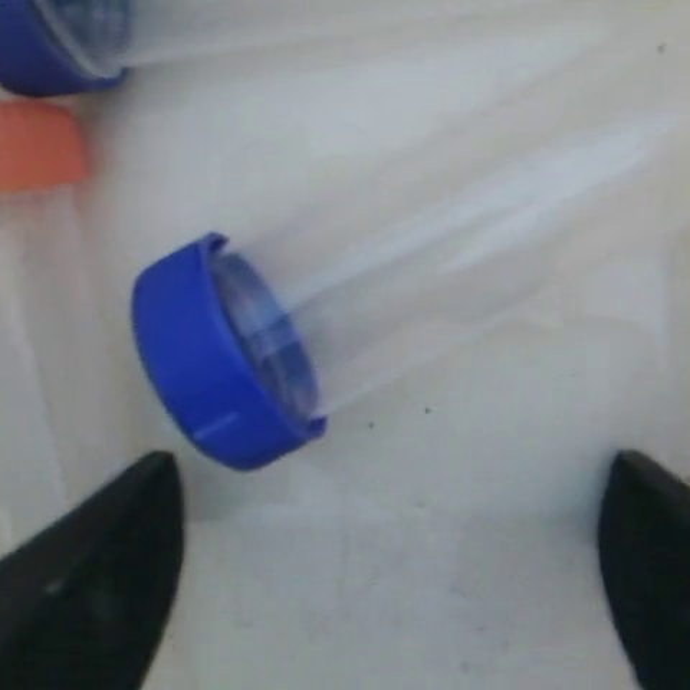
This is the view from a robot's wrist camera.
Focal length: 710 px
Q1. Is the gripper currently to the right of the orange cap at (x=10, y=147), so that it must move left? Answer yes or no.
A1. yes

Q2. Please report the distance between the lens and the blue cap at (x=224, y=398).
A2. about 9.0cm

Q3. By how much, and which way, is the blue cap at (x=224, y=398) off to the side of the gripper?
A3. 2.2cm left

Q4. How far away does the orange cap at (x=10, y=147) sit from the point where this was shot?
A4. about 10.2cm

